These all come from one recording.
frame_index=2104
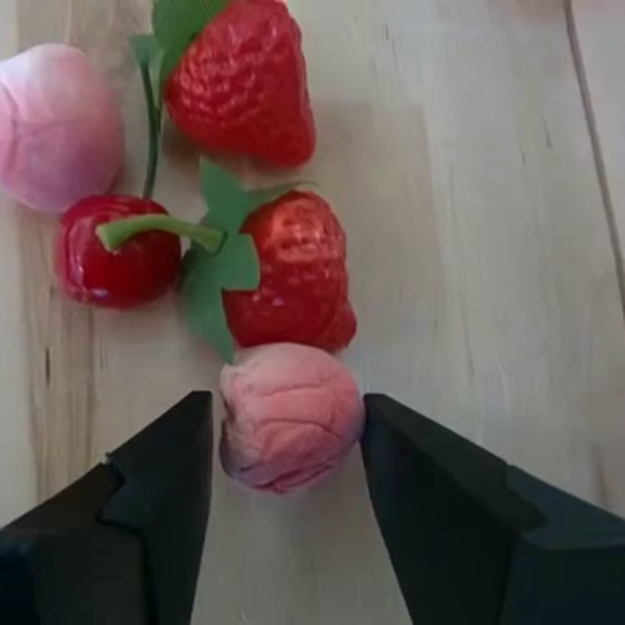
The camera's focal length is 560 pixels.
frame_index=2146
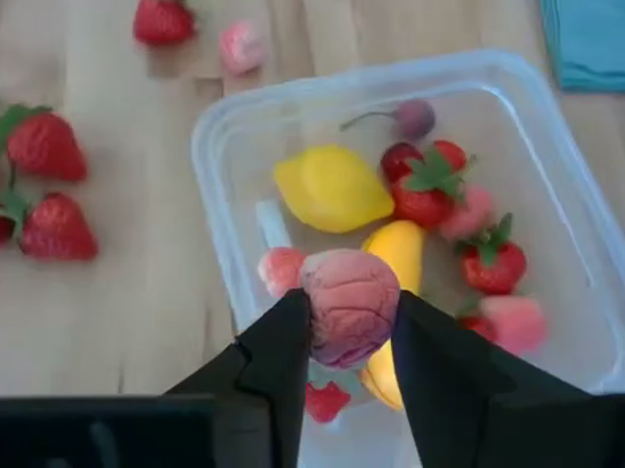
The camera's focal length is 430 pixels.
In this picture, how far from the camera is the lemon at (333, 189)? Estimated at 0.209 m.
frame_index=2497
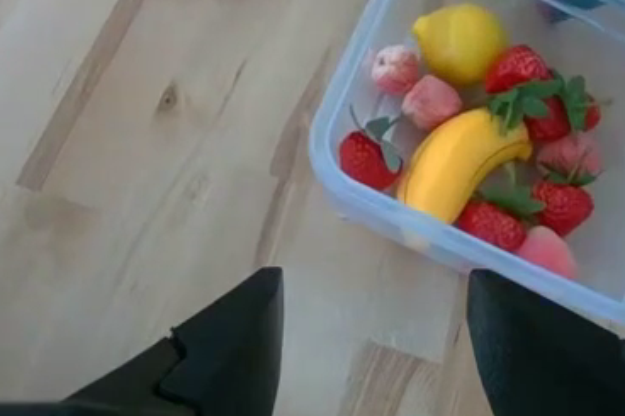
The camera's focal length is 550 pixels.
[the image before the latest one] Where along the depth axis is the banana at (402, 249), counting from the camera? It's 0.212 m away.
